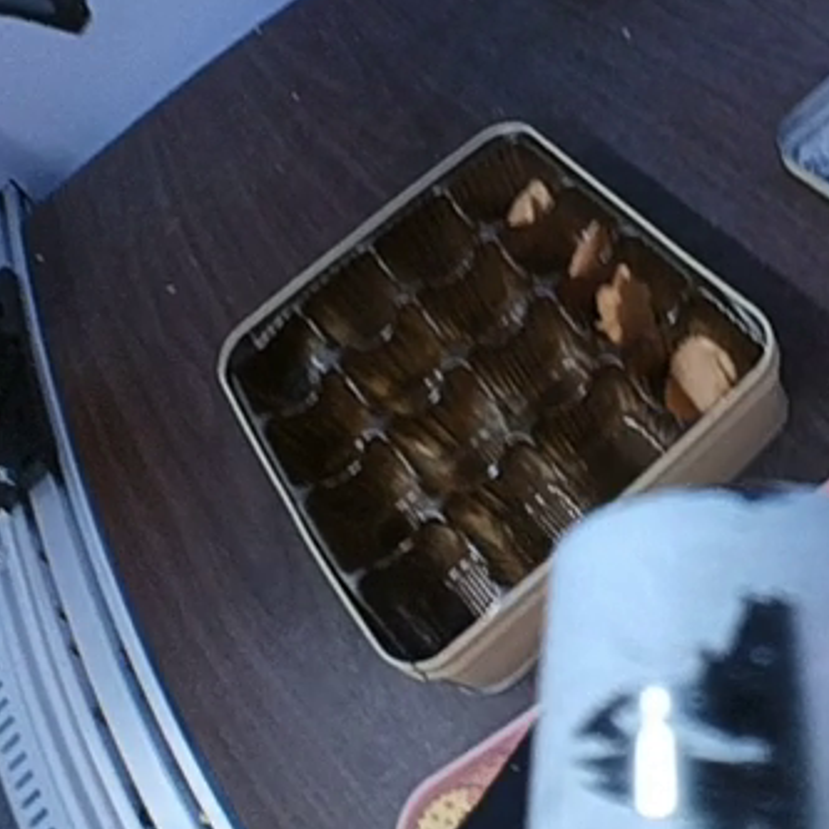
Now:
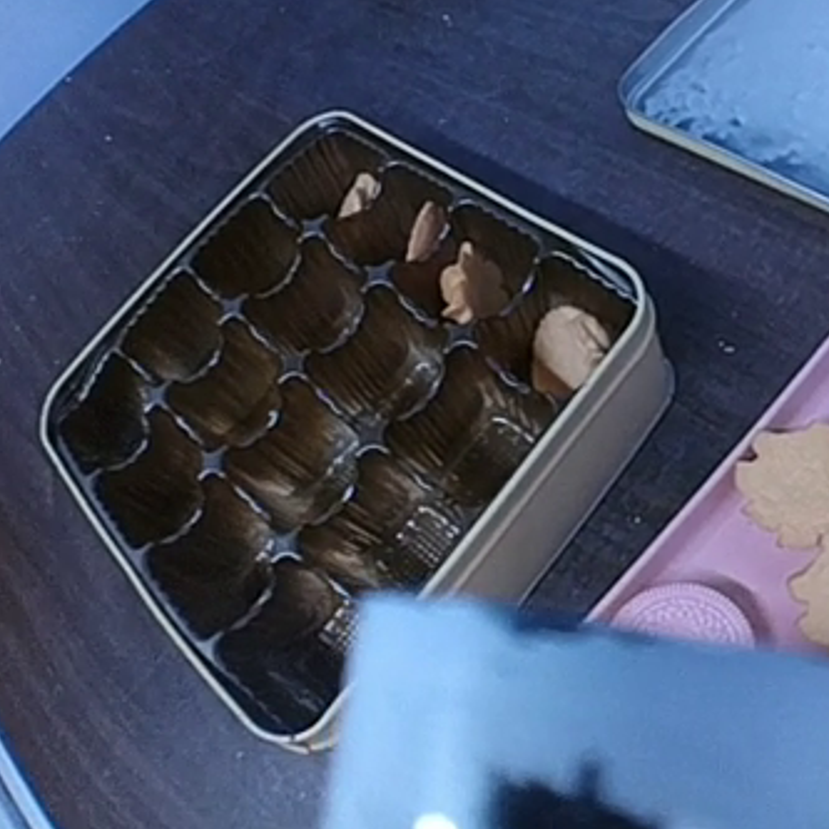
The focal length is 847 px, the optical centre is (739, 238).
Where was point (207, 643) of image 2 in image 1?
[352, 577]
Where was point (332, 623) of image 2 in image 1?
[455, 571]
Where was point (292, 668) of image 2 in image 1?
[416, 605]
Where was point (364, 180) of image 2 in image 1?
[537, 188]
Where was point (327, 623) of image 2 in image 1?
[450, 570]
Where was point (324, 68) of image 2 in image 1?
[507, 64]
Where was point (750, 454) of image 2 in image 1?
out of view
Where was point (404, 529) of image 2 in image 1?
[532, 502]
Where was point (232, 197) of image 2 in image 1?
[418, 190]
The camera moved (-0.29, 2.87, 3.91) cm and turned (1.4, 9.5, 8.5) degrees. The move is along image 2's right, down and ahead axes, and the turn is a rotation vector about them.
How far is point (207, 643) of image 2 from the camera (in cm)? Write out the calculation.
Match in image 1: (352, 577)
Lens distortion: too large to triangulate
Depth by eye ≈ 19.4 cm
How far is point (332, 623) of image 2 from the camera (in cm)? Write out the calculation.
Match in image 1: (455, 571)
Lens distortion: too large to triangulate
Depth by eye ≈ 21.8 cm
